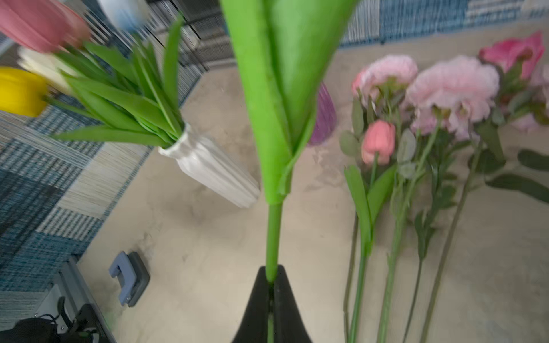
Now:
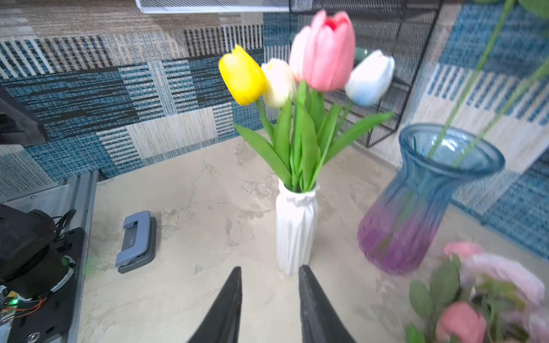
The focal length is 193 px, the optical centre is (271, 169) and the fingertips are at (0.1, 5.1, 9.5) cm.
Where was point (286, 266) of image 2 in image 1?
[240, 202]
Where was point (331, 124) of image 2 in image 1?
[128, 69]
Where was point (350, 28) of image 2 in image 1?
out of view
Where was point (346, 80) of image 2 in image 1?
[67, 18]
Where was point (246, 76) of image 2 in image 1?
[5, 91]
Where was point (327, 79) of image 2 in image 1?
[35, 34]
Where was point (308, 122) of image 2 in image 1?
[92, 84]
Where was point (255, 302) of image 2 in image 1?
[235, 243]
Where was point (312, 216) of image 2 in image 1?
[208, 151]
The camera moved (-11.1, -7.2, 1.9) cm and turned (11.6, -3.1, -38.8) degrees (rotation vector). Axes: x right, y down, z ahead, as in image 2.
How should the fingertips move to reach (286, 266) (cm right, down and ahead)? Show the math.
Same point in image 1: (240, 202)
Lens distortion: small
With the camera's turn undone = (240, 202) rotated by (-11.6, 3.1, 38.8) degrees = (222, 216)
Disparity in x = 222 - 286 = -64 px
Pixels from centre = 222 - 271 = -49 px
Depth = (focal length * move right - pixels from centre * move ahead) / disparity = (193 * (-11.1) - (-49) * 1.9) / (-64) = (-2142.3 - (-93.1)) / (-64) = -2049.2 / (-64) = 32.0 cm
Right of the camera: about 2.5 cm
Down from the camera: about 15.0 cm
From the fingertips = (right, down, depth) - fingertips = (2.5, 15.0, 32.0) - (0.1, 5.1, 9.5) = (2.4, 9.9, 22.5) cm
Between the fingers? no
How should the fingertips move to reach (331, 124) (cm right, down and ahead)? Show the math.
Same point in image 1: (128, 69)
Lens distortion: small
With the camera's turn undone = (128, 69) rotated by (-11.6, 3.1, 38.8) degrees = (226, 61)
Disparity in x = 226 - 331 = -105 px
Pixels from centre = 226 - 271 = -45 px
Depth = (focal length * move right - pixels from centre * move ahead) / disparity = (193 * (-11.1) - (-45) * 1.9) / (-105) = (-2142.3 - (-85.5)) / (-105) = -2056.8 / (-105) = 19.6 cm
Right of the camera: about 6.1 cm
Down from the camera: about -4.3 cm
From the fingertips = (right, down, depth) - fingertips = (6.1, -4.3, 19.6) - (0.1, 5.1, 9.5) = (6.0, -9.4, 10.1) cm
Between the fingers? no
